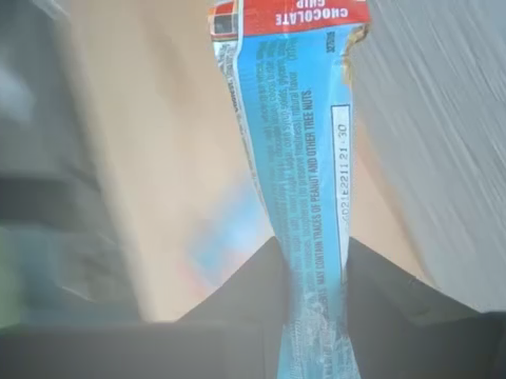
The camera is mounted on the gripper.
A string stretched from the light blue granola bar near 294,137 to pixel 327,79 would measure 0.014 meters.
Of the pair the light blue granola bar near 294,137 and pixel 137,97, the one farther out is pixel 137,97.
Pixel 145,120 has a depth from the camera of 0.289 meters.
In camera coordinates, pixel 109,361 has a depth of 0.036 meters.
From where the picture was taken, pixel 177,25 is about 0.269 meters away.
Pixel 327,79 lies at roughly 0.072 meters from the camera.
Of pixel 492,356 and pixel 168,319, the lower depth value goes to pixel 492,356.
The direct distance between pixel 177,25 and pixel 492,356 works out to 0.289 meters.
